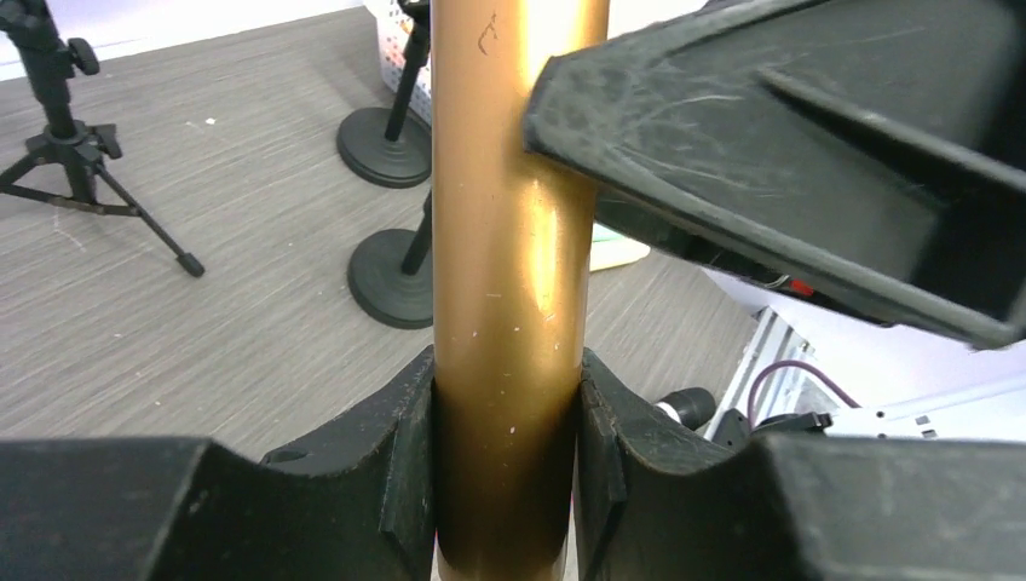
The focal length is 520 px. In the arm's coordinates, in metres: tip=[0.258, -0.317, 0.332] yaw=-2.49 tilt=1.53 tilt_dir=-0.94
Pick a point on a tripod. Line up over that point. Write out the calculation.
Tripod: pixel (73, 144)
Going straight down, the gripper lands at: (504, 356)
Offset right in the picture: about -0.241 m
Offset up in the picture: about 0.223 m
Picture right, in the arm's axes = (cos(yaw), sin(yaw)) = (cos(-2.49), sin(-2.49)) = (-0.795, -0.606)
Picture up, in the arm's axes = (-sin(yaw), cos(yaw)) = (0.606, -0.795)
Move = offset right * picture right + offset up * picture up = -0.241 * (-0.795, -0.606) + 0.223 * (0.606, -0.795) = (0.327, -0.031) m
New position = tip + move = (0.258, -0.317) + (0.327, -0.031) = (0.585, -0.348) m
Distance to move = sqrt(0.327^2 + (-0.031)^2) = 0.328 m
Lined up to begin with (within 0.02 m)? 0.328 >= 0.02, so no
